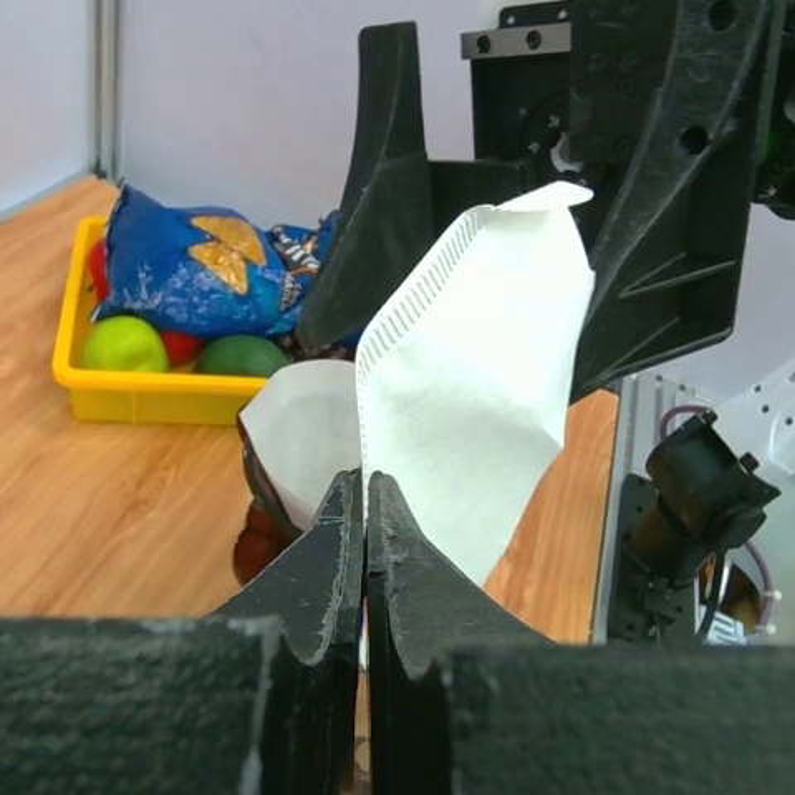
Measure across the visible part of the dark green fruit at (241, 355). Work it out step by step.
True size ≈ 7.5 cm
Endpoints: (201, 353), (287, 358)
Size in the image = √((287 - 201)² + (358 - 353)²) = 86 px
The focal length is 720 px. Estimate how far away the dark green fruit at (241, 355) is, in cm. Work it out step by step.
Depth = focal length · true size / size in the image = 720 · 7.5 / 86 = 62.8 cm
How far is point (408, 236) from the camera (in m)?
0.28
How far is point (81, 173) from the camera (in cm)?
91.8
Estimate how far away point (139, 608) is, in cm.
49.0
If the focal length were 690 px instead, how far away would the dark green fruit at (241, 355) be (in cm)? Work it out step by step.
Depth = focal length · true size / size in the image = 690 · 7.5 / 86 = 60.2 cm
